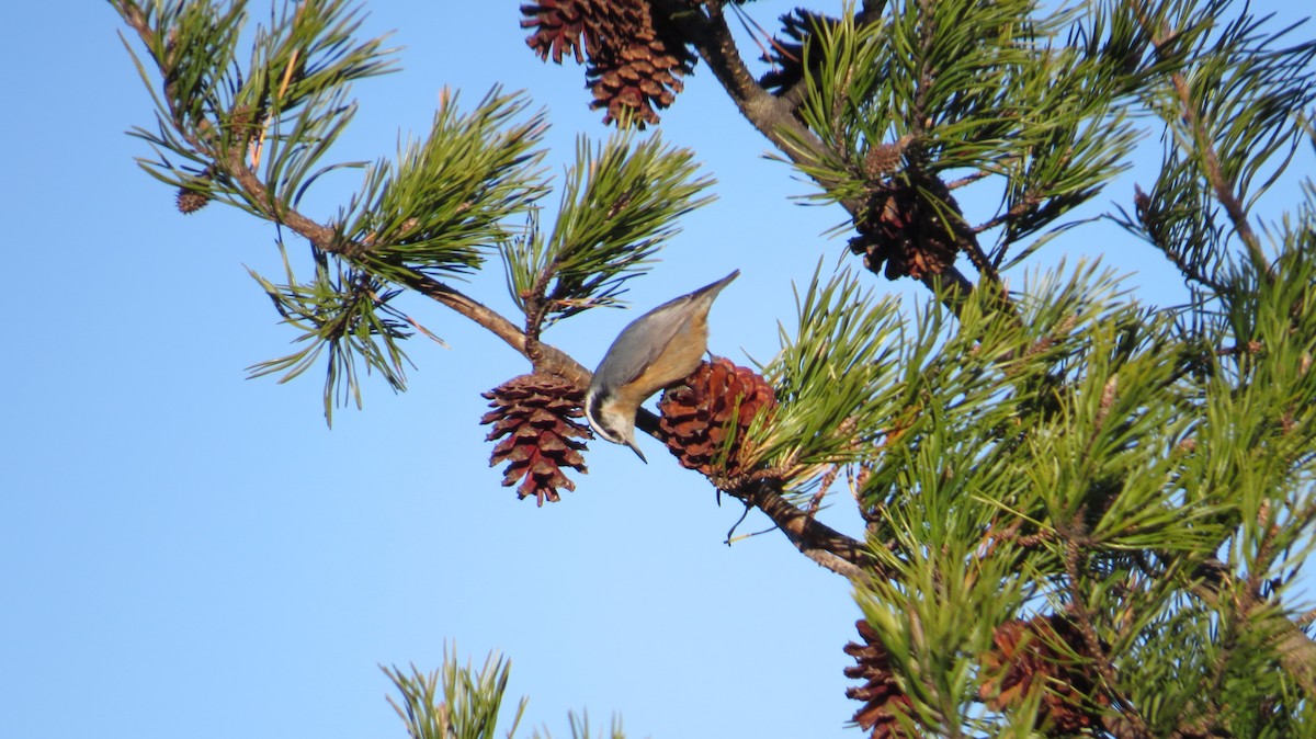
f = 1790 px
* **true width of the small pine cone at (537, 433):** 43 mm
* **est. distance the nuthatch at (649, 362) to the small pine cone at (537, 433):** 77 mm
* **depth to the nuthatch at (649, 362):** 798 mm
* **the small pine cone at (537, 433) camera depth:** 745 mm
